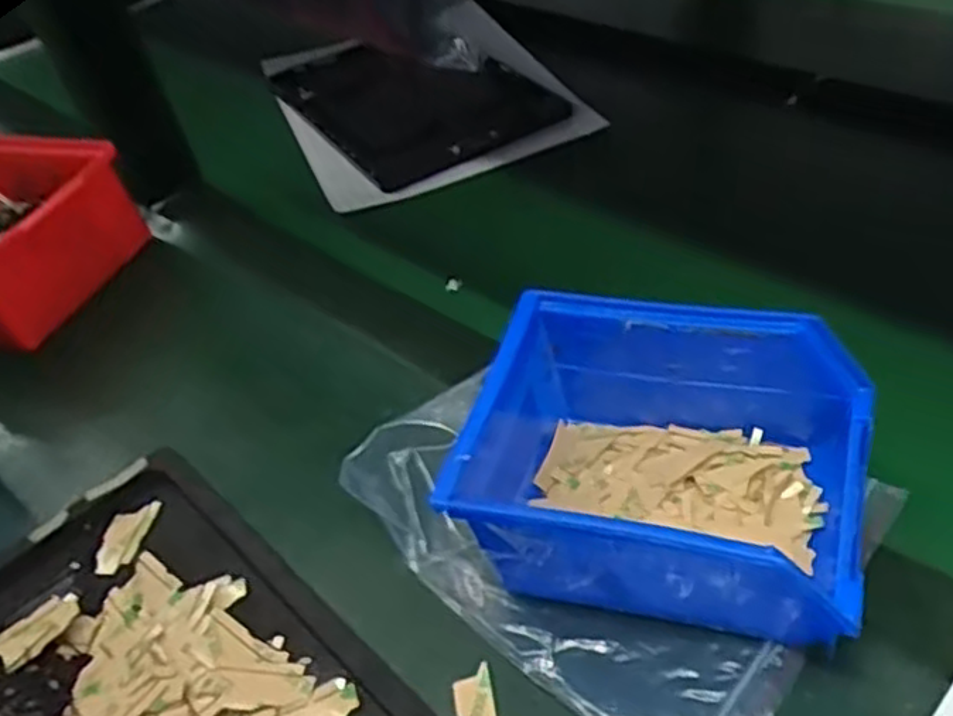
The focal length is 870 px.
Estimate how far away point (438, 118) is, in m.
0.717
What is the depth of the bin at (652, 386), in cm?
33.1
